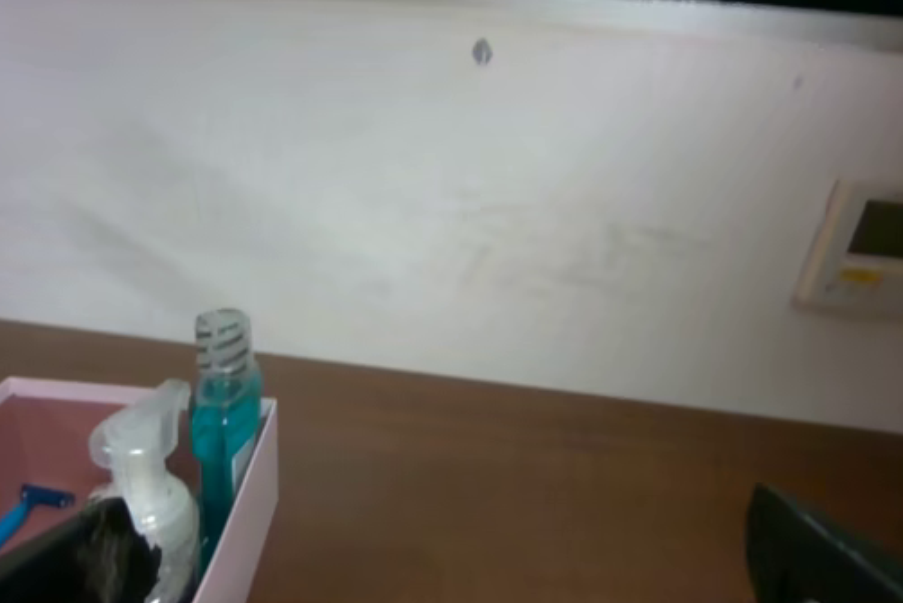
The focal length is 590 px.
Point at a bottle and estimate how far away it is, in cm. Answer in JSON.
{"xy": [229, 387], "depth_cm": 34.0}
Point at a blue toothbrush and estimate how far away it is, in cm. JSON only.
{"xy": [36, 495], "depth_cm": 42.2}
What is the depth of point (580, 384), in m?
0.654
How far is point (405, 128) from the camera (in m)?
0.563
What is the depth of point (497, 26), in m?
0.521
